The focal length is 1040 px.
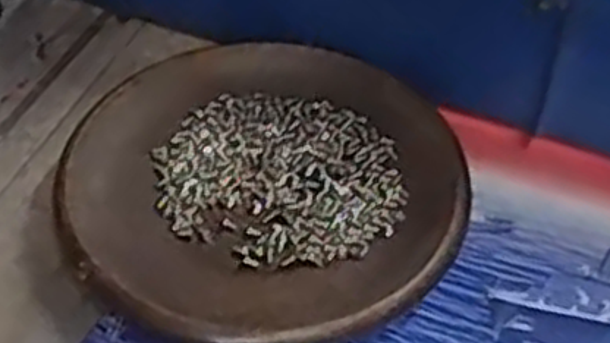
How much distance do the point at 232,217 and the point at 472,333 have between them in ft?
0.249

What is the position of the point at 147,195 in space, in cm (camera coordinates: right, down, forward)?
(-4.6, 0.7, 30.4)

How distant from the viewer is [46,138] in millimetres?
333

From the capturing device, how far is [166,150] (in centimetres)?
31.5

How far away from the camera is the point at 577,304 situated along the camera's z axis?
0.947ft

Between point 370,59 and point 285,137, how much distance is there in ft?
0.120

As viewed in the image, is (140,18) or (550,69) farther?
(140,18)

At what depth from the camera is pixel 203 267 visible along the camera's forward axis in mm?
288

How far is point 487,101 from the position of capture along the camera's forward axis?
32.6 centimetres

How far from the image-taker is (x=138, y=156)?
0.314 metres

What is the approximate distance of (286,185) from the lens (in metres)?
0.310

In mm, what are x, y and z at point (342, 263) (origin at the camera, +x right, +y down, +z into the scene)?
(10, 26, 290)

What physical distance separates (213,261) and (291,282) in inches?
0.91

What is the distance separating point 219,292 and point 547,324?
3.55 inches

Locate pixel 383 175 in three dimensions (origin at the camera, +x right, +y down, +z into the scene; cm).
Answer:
(2.3, 0.1, 30.8)

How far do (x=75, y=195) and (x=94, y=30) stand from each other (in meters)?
0.100

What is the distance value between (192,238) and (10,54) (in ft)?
0.374

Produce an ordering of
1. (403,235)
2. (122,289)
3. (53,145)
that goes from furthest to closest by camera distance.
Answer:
(53,145) → (403,235) → (122,289)

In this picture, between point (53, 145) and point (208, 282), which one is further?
point (53, 145)

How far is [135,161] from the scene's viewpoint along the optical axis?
313mm

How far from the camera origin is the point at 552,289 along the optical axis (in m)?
0.292

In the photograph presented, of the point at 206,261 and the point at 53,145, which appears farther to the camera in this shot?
the point at 53,145

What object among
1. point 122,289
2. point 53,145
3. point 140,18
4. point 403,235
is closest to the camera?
point 122,289
